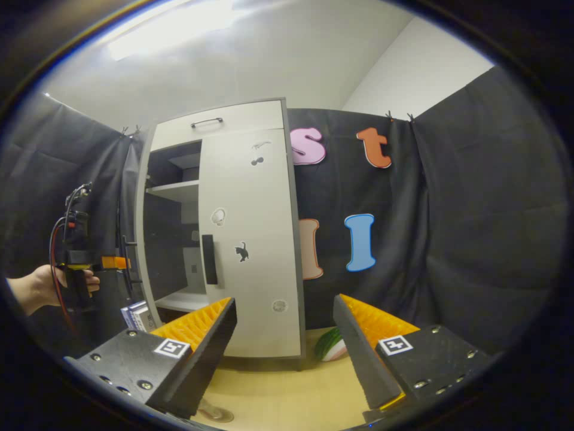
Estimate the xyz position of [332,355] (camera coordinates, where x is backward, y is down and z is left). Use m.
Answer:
(-0.518, 0.588, -0.175)

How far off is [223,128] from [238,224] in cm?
34.9

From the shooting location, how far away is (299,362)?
1.927 ft

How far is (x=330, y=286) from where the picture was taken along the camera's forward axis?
916 mm

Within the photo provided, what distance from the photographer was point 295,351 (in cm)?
43.6

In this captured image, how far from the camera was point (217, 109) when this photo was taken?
0.54 m

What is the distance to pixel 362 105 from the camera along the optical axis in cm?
167.6

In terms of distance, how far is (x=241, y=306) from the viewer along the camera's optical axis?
449 millimetres

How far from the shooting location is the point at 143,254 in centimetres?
46.3

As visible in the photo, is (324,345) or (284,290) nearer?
(284,290)

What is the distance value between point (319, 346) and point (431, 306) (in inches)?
24.89

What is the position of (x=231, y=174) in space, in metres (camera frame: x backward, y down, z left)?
(-0.496, -0.127, 0.150)

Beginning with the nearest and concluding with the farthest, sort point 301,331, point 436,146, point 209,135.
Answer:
point 301,331, point 209,135, point 436,146

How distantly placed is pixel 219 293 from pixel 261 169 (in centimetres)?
39.6

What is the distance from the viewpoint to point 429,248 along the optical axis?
78.9 centimetres

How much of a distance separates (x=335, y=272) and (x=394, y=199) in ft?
1.82

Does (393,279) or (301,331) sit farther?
(393,279)

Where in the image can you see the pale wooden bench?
[282,394]
